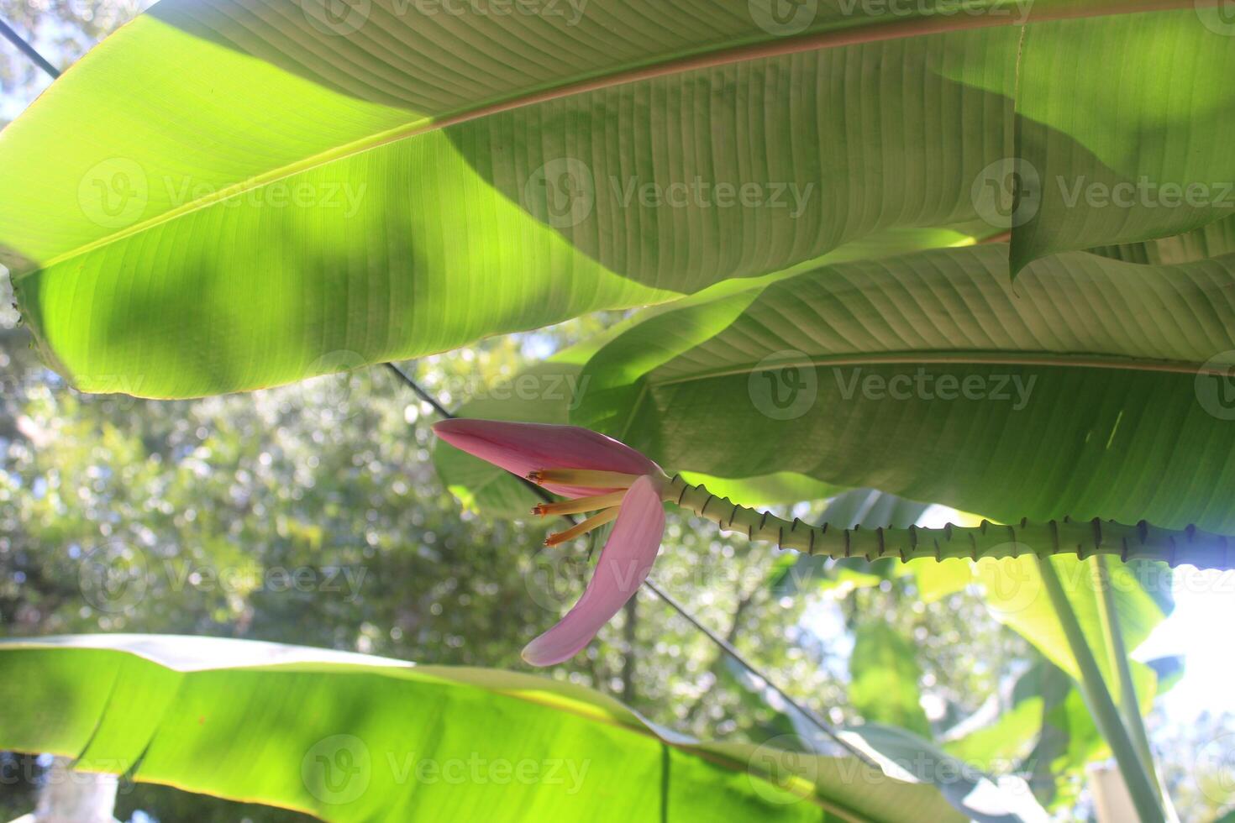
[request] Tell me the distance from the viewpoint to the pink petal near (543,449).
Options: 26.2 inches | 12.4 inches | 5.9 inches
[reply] 26.2 inches
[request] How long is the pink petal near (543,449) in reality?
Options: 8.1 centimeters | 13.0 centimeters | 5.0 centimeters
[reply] 13.0 centimeters
